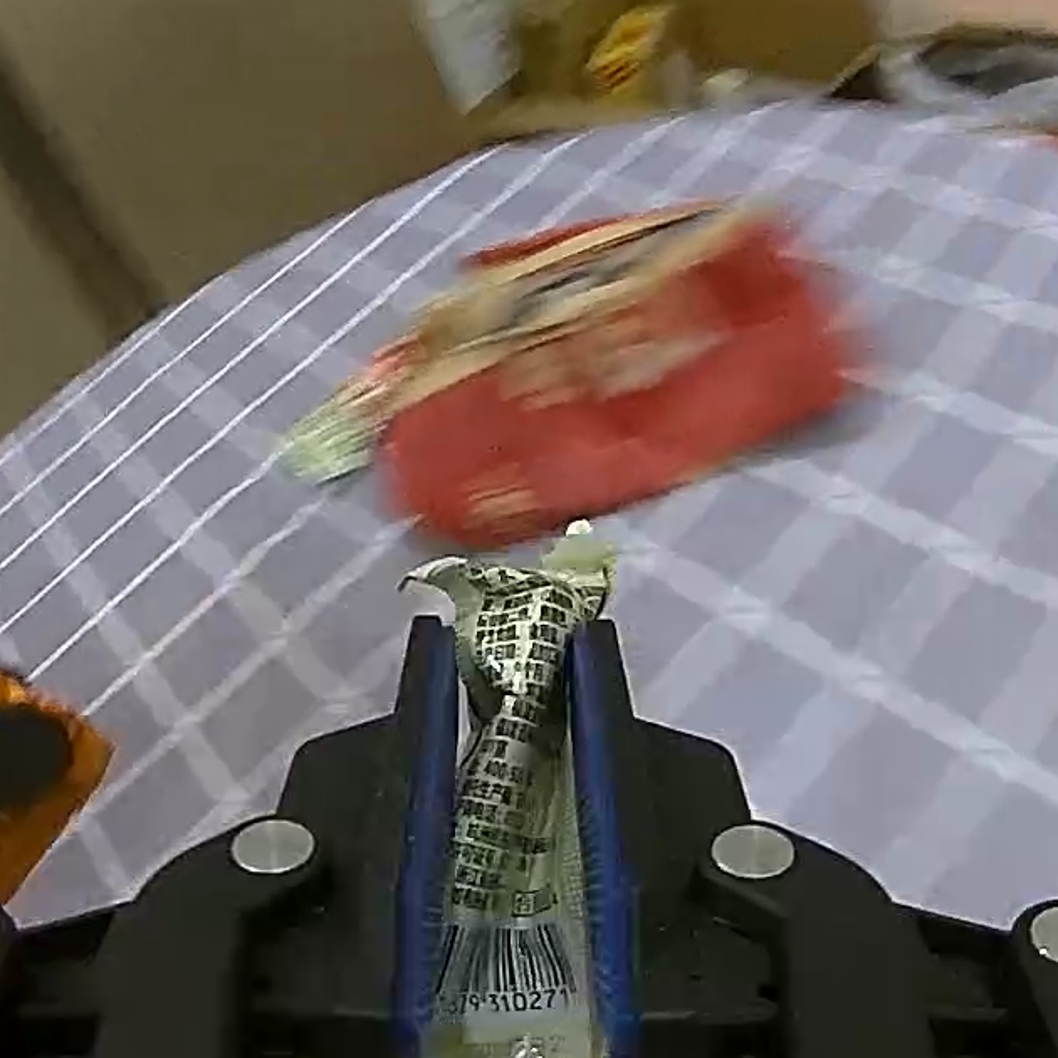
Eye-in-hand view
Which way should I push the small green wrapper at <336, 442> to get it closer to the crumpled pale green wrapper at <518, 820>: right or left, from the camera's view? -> Right.
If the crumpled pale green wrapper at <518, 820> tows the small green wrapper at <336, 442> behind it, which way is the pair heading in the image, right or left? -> Right.
